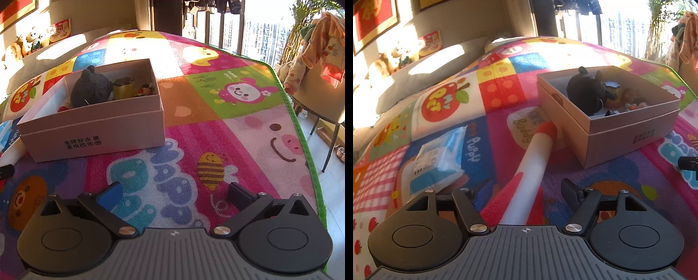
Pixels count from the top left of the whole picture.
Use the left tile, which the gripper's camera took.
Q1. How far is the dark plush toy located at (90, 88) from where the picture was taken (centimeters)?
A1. 22.4 cm

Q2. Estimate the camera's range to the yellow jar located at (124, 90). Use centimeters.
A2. 25.7 cm

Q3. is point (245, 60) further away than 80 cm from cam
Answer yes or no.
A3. no

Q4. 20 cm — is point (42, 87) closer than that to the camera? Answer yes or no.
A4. no

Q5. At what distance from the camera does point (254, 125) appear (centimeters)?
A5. 23.0 cm

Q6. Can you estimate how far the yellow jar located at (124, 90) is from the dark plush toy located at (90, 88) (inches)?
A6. 2.3 in

